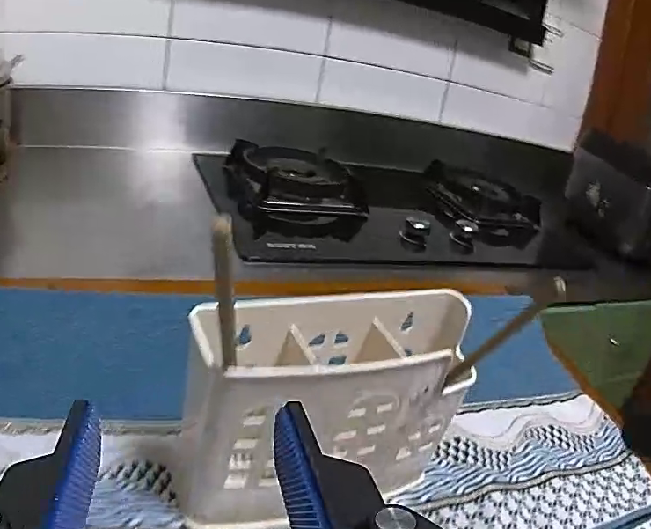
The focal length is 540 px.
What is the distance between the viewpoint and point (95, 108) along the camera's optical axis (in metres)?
0.948

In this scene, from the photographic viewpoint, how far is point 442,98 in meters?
1.249

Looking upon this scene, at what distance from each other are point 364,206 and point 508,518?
0.622m

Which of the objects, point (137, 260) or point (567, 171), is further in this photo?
point (567, 171)

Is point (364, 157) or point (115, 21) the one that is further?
point (364, 157)

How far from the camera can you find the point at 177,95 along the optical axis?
100.1cm

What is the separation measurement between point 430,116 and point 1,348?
1.098 meters

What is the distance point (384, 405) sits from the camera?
31.3cm

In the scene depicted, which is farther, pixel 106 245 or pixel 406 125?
pixel 406 125

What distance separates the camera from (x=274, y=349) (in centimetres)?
33.4

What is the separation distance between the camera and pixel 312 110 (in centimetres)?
111.9

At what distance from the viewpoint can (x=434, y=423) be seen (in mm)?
364

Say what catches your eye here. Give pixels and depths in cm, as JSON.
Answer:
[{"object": "white utensil caddy", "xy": [322, 397], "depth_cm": 28.5}]

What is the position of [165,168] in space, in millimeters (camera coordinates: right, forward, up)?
(-285, 946, 177)

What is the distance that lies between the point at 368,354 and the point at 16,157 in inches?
31.54

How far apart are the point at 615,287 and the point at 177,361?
93.0 cm

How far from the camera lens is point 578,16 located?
127.6 cm

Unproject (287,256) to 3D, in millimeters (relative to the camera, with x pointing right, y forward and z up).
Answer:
(-52, 744, 11)
